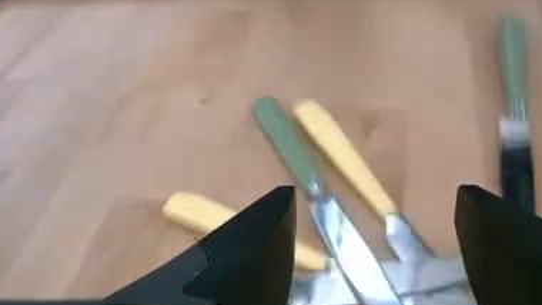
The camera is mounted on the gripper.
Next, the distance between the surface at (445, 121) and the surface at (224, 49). 20.6 centimeters
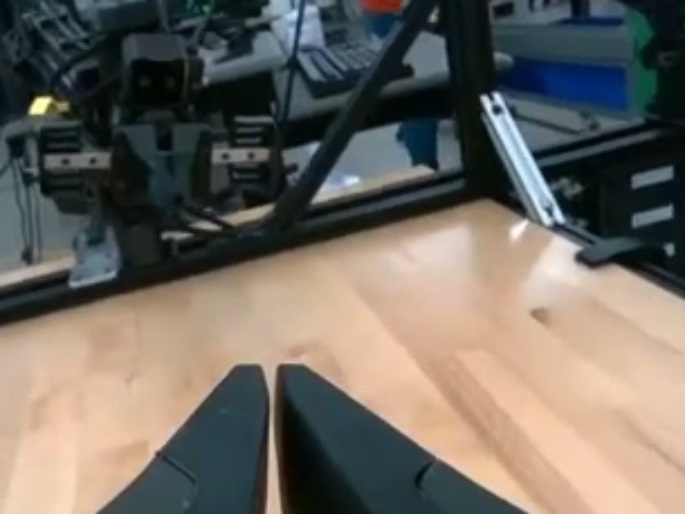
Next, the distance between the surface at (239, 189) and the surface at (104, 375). 18.5 centimeters
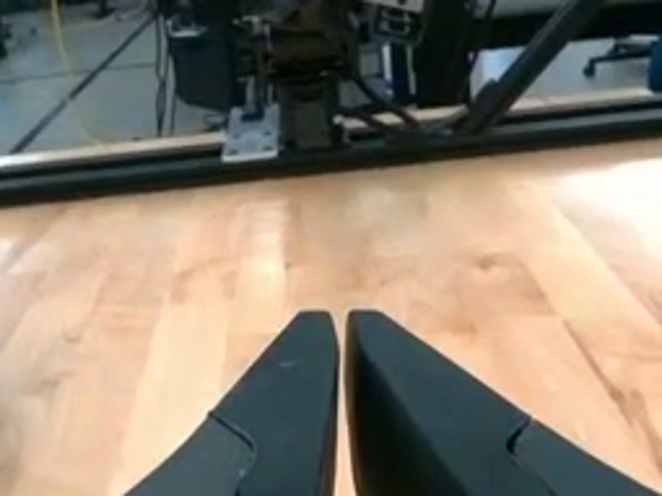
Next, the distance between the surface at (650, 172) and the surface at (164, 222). 39.0 centimeters
